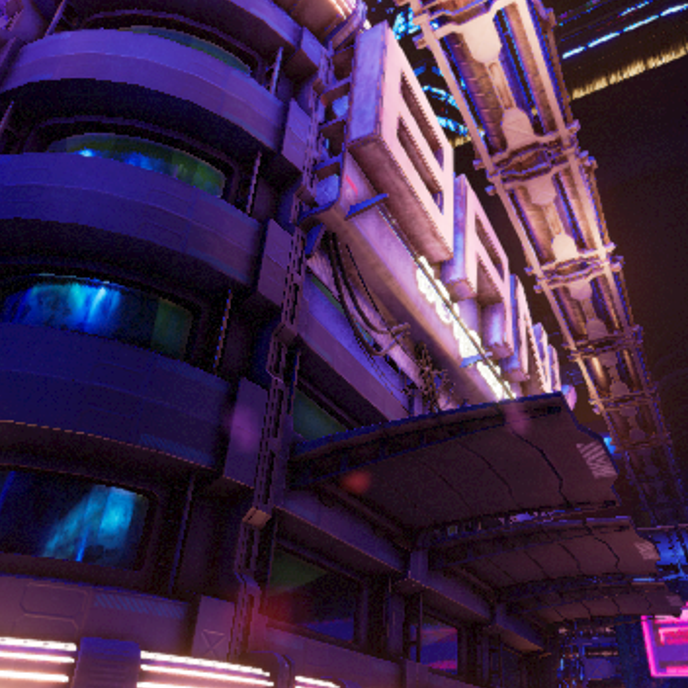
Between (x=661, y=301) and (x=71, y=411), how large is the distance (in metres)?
80.2

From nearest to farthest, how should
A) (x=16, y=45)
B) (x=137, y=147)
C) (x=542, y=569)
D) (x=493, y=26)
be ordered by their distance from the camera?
(x=137, y=147) < (x=16, y=45) < (x=542, y=569) < (x=493, y=26)

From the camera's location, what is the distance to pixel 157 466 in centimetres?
792

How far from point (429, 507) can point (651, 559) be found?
575 centimetres

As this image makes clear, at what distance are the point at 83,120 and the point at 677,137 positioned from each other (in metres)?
76.8

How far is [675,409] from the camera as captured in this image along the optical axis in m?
61.2

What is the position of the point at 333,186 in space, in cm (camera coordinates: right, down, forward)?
(-14, -311, 1332)

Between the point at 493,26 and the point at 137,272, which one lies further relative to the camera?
the point at 493,26

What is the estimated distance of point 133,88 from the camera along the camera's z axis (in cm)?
1082

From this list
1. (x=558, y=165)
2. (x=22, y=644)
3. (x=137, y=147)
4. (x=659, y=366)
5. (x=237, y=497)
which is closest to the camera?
(x=22, y=644)

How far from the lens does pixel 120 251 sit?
9303mm

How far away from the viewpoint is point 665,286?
75094 mm

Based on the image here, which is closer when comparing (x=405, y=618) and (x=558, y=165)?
(x=405, y=618)

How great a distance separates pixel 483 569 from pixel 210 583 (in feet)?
27.1

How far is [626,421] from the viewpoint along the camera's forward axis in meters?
30.7

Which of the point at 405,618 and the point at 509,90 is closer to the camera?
the point at 405,618

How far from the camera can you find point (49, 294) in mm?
9281

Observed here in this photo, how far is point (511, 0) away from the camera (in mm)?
14946

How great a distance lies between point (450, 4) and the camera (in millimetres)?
15566

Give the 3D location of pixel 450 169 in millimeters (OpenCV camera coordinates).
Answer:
(2530, -3931, 14878)

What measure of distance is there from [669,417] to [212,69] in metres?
63.1

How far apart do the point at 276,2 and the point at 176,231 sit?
7071 mm

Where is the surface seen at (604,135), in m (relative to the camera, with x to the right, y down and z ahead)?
(31.44, -24.37, 75.81)
